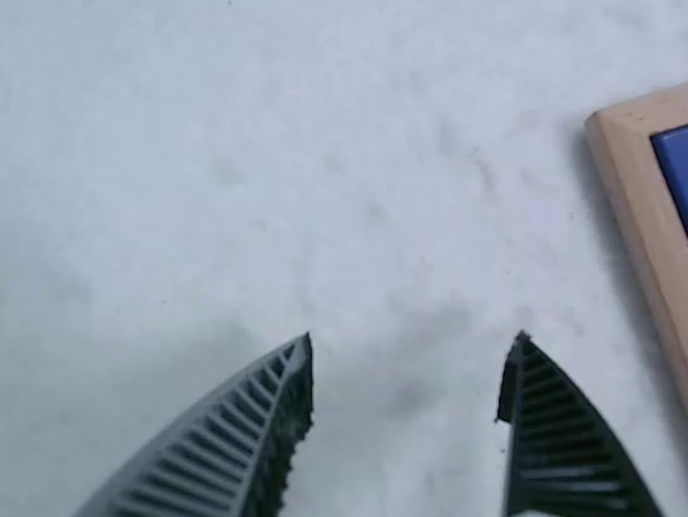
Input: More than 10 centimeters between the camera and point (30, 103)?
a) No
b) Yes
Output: b
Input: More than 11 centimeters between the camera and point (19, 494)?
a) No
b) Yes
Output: b
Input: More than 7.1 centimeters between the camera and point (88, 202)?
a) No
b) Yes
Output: b
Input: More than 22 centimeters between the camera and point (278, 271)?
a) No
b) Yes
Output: a
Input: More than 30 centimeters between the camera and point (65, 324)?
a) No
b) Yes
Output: a
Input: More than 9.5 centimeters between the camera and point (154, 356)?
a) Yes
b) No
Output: a
